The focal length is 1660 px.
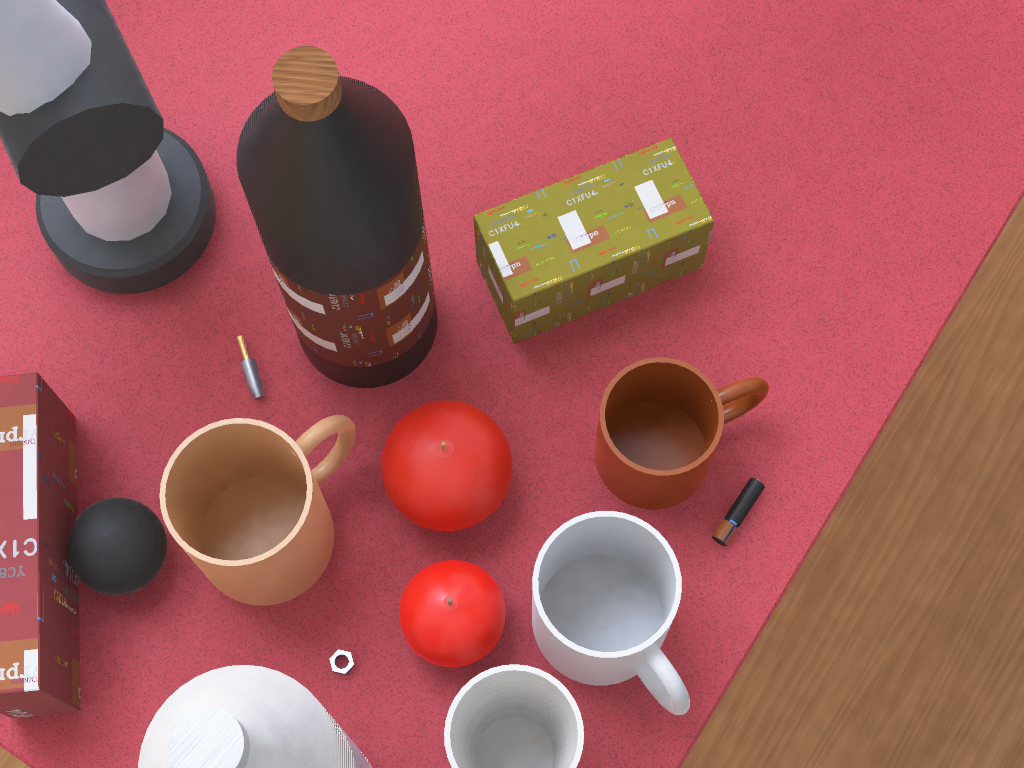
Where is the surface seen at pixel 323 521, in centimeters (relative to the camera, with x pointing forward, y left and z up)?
(94.2, 10.7, -7.8)

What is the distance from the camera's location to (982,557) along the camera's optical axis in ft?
5.63

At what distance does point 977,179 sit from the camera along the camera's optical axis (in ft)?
3.50

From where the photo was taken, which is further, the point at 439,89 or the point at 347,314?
the point at 439,89

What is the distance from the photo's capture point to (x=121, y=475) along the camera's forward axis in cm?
100.8

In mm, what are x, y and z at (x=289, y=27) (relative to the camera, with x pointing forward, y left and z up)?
(1107, 149, 238)

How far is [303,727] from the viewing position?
2.327ft

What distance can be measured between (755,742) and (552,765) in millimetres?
756

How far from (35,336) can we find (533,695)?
0.39 metres

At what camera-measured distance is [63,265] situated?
1038 millimetres

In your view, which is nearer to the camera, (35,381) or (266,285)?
(35,381)

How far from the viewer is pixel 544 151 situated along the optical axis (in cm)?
107.6

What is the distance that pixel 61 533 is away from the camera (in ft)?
3.14

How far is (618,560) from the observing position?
98.5cm

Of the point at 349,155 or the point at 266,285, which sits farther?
the point at 266,285

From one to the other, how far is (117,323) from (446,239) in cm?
21.4

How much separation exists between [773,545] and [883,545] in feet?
2.52
